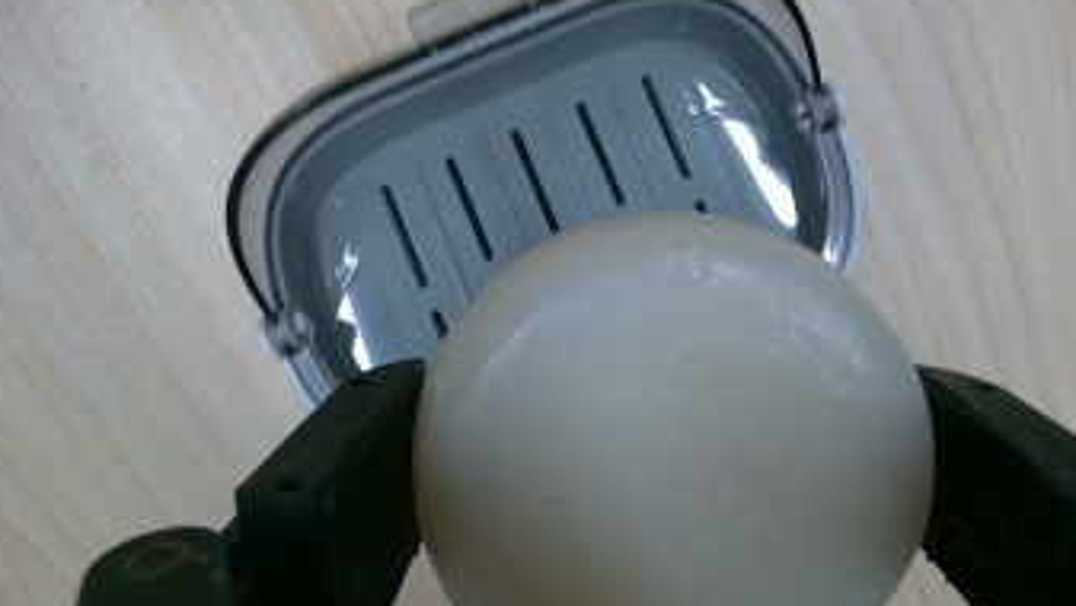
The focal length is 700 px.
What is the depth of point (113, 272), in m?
0.185
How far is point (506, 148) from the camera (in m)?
0.177
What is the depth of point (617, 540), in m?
0.081
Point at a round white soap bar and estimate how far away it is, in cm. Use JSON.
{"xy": [675, 428], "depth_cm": 7.8}
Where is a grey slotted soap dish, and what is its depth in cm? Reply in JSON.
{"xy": [630, 100], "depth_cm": 18.1}
